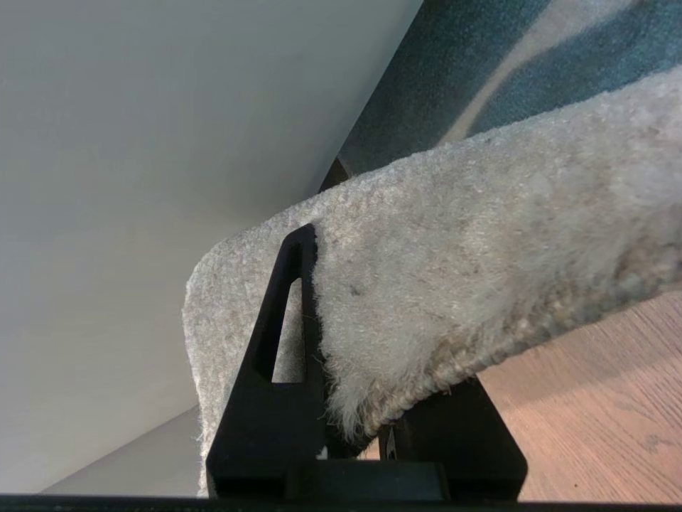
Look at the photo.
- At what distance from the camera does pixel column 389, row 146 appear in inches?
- approx. 16.8 inches
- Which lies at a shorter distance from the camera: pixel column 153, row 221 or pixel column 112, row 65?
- pixel column 112, row 65
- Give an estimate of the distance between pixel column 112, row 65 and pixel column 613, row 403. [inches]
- approx. 14.7 inches
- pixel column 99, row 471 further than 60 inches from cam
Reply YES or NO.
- NO
